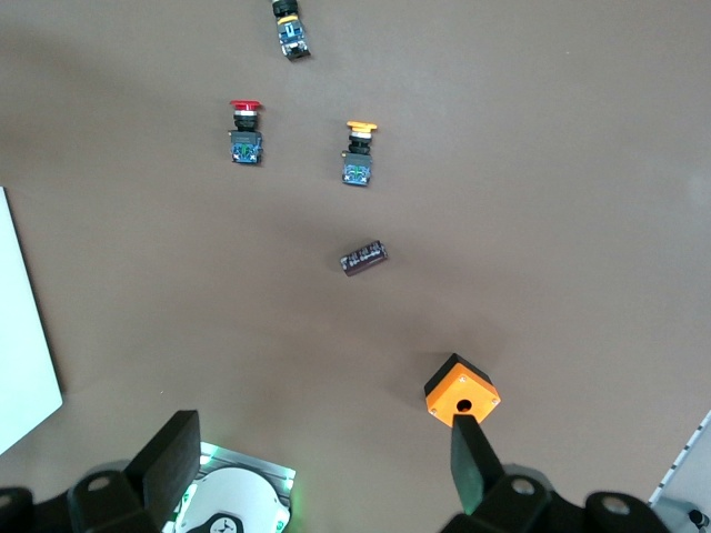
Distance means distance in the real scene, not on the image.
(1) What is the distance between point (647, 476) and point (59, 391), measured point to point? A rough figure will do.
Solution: 960 mm
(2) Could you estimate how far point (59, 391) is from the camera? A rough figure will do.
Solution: 682 mm
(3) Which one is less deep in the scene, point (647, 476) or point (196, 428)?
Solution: point (196, 428)
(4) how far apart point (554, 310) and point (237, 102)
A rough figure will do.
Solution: 520 mm
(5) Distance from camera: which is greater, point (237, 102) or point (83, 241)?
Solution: point (83, 241)
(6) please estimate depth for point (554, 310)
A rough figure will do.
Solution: 622 mm
